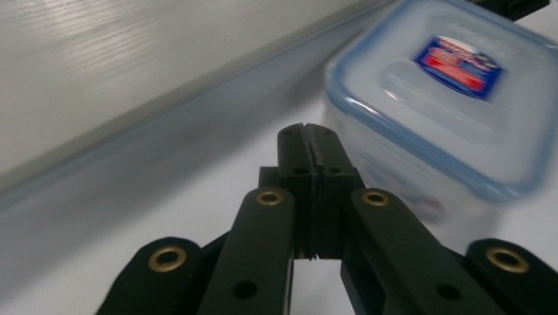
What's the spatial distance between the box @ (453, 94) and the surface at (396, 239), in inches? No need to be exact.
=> roughly 4 in
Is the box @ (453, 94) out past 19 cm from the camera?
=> no
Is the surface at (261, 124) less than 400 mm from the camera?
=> yes
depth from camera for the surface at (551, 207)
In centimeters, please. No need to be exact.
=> roughly 16 cm
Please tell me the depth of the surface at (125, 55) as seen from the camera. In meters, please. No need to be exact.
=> roughly 0.17 m
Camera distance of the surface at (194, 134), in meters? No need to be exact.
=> roughly 0.16 m
